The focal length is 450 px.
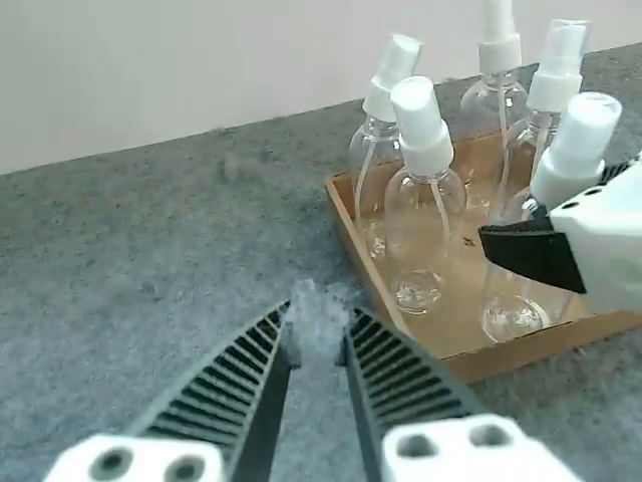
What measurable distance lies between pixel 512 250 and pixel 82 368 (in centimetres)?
25.7

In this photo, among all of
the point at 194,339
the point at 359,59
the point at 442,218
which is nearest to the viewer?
the point at 442,218

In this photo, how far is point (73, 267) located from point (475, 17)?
414 millimetres

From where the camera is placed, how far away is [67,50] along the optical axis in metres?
0.387

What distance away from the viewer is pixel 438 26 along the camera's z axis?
43.0 centimetres

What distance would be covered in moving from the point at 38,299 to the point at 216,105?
9.09 inches

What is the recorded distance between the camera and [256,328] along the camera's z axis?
116 millimetres

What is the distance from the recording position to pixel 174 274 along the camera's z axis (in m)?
0.327

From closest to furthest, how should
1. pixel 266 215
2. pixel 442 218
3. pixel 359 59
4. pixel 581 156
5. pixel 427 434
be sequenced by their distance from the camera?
pixel 427 434, pixel 581 156, pixel 442 218, pixel 266 215, pixel 359 59

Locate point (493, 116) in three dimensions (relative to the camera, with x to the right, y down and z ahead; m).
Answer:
(0.105, -0.075, 0.277)

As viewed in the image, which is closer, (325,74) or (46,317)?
(46,317)

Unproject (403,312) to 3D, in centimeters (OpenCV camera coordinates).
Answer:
(5.2, 4.5, 28.2)

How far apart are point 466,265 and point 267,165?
19.7 centimetres

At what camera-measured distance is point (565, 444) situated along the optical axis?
0.221 metres

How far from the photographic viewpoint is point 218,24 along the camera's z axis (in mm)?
394

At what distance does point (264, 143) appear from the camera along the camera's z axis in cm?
43.1

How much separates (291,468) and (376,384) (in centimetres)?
15.9

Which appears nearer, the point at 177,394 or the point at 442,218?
the point at 177,394

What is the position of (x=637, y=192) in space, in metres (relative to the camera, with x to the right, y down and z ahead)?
(0.093, -0.014, 0.134)

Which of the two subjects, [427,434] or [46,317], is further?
[46,317]

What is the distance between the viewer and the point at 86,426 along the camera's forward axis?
0.255 metres

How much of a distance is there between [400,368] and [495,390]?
0.563ft

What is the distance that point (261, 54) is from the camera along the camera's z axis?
1.369 ft
